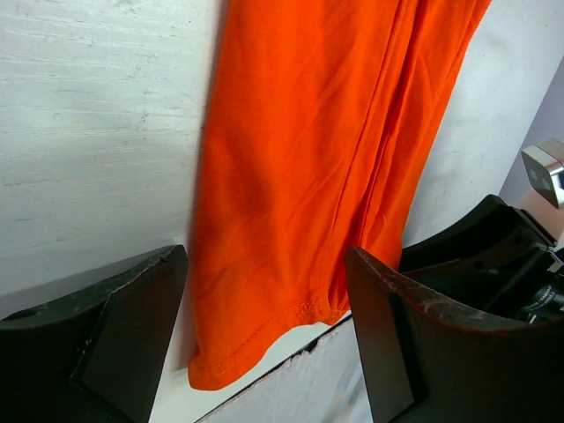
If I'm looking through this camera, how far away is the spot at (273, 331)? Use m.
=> Approximately 0.216m.
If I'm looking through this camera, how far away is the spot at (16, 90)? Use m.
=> Approximately 0.090m.
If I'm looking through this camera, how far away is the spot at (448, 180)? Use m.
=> Approximately 0.386m.
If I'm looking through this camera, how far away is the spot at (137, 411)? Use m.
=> Approximately 0.103m.
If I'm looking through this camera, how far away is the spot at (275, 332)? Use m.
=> Approximately 0.218m.
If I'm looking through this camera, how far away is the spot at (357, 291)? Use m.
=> Approximately 0.127m.
